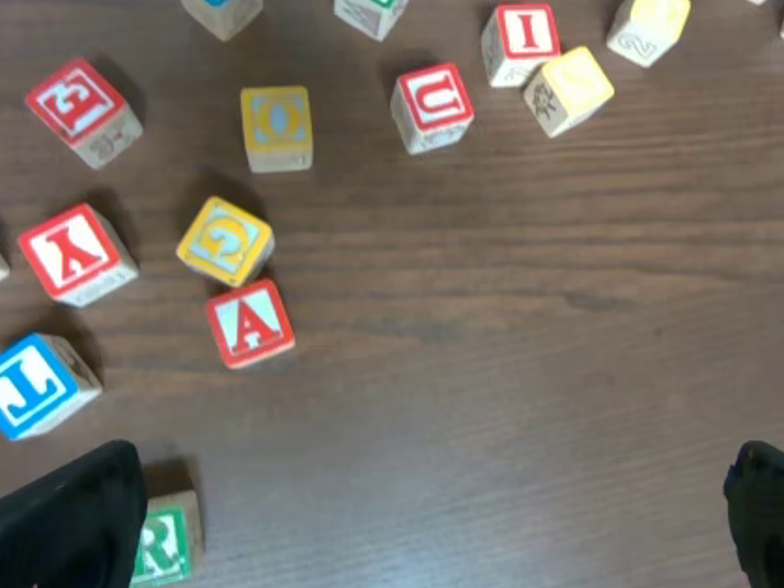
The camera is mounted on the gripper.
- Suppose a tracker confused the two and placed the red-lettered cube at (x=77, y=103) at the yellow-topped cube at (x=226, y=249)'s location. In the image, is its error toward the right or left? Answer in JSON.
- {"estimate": "right"}
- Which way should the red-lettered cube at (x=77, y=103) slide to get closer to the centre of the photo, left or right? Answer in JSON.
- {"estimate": "right"}
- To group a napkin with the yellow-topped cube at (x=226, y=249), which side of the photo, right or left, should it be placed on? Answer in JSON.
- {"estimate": "left"}
